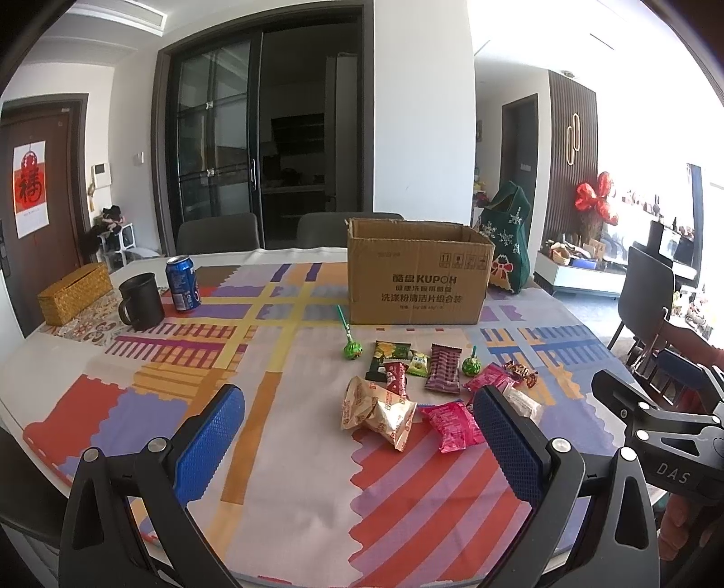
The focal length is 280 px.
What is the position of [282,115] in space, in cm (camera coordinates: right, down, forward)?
(-100.9, -254.8, 295.3)

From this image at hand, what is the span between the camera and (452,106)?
1233mm

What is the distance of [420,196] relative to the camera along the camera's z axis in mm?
1511

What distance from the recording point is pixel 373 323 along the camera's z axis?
0.468m

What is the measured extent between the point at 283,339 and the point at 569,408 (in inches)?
17.28

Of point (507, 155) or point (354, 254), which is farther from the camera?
point (507, 155)

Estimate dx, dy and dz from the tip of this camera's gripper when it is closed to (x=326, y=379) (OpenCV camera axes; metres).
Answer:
(-0.041, 0.058, 0.220)

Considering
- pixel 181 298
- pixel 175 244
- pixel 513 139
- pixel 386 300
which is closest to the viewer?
pixel 386 300

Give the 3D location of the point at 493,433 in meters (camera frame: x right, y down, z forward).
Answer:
(0.049, 0.046, 0.086)

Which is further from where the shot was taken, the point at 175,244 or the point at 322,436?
the point at 175,244

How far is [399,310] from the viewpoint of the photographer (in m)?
0.454

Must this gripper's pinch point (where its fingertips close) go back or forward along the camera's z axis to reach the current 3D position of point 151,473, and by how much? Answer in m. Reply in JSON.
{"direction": "back", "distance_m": 0.083}

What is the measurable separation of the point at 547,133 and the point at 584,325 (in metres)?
2.572

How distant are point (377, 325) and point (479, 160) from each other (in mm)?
4269

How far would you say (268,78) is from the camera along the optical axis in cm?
263.2

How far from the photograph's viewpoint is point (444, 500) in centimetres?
19.9

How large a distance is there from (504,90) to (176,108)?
144.09 inches

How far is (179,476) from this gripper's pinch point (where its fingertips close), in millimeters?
92

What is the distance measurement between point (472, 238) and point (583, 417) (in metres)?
0.371

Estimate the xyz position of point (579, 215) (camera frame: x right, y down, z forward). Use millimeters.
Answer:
(2249, -933, 2057)

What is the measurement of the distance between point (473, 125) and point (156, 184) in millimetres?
2141

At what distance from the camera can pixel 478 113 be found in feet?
10.687

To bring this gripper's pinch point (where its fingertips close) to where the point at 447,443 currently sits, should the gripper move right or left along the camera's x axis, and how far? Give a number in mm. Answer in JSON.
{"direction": "right", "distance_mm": 87}

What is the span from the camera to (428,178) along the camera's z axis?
4.788ft

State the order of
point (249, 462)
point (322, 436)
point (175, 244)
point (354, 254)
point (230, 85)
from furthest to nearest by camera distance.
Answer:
point (175, 244)
point (230, 85)
point (354, 254)
point (322, 436)
point (249, 462)

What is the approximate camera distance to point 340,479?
0.736 feet

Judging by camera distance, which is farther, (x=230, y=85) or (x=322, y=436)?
(x=230, y=85)
